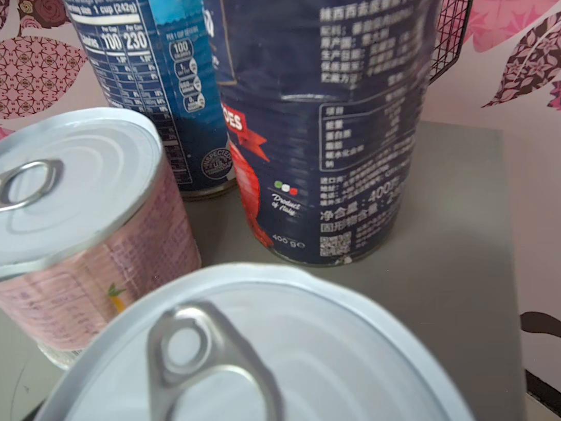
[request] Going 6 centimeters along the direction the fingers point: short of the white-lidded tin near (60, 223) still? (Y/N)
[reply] N
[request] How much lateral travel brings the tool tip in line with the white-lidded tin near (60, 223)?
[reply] Left 5.2 centimeters
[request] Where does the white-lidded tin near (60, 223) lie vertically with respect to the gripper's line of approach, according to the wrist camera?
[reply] Up 3.4 centimeters
